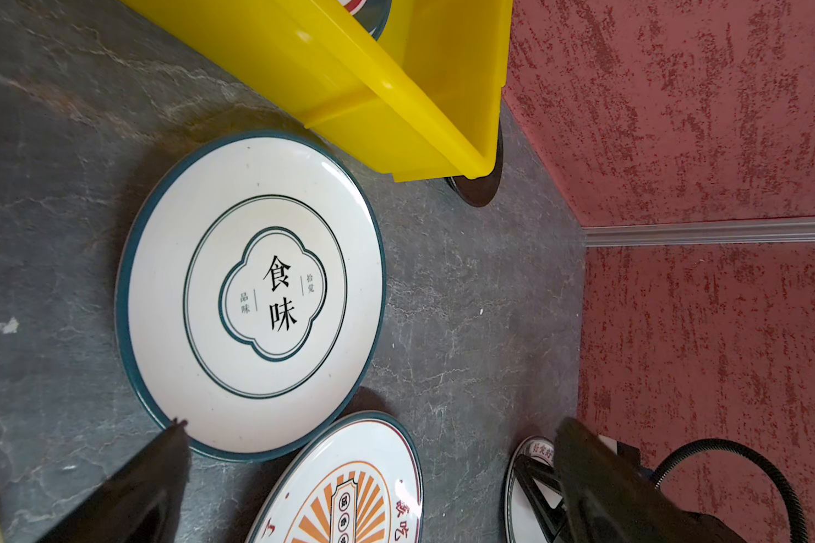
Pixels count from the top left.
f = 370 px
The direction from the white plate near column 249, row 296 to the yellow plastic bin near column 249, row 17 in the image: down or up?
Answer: up
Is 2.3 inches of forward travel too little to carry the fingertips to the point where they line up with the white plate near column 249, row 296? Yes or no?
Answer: yes
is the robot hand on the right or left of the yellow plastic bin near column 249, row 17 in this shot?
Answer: right
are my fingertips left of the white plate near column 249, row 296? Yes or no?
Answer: no
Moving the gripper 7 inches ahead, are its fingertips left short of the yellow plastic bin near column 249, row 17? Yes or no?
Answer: no
